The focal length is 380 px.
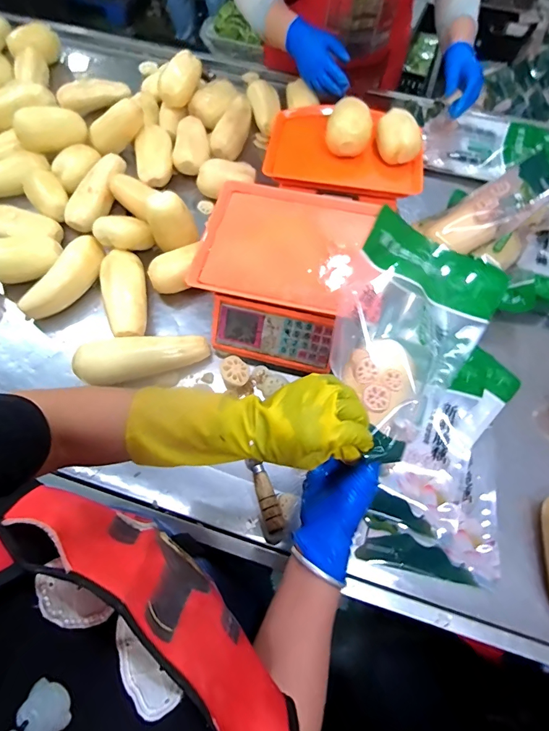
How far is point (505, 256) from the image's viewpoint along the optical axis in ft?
2.209

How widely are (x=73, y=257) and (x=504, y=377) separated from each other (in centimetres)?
75.9

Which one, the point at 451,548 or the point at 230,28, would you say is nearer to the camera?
the point at 451,548

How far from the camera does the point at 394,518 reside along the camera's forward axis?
1.812 ft

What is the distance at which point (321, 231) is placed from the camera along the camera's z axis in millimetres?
618

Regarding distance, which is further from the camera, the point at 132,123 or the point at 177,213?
the point at 132,123

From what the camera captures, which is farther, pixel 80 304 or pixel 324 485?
pixel 80 304

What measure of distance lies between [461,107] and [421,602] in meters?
0.900

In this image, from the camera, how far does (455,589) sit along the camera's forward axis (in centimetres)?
51.2

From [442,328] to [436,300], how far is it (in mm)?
37

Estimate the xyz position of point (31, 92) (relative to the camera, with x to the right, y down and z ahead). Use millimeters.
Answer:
(-488, -549, 749)

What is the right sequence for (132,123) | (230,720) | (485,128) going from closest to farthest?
(230,720) < (132,123) < (485,128)

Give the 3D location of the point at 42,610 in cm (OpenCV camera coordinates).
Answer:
(-12.6, 13.3, 20.9)

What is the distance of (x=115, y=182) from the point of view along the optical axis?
0.722 metres

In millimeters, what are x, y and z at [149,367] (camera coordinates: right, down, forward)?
(-202, 3, 616)

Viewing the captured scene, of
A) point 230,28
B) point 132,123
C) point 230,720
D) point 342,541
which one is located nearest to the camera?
point 230,720

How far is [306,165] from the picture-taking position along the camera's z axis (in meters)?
0.691

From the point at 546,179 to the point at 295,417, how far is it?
21.84 inches

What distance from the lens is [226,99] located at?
0.819m

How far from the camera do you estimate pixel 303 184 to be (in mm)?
672

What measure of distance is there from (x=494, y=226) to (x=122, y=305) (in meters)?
0.612

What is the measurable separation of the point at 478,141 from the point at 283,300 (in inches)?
25.74

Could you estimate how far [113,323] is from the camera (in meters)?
0.613
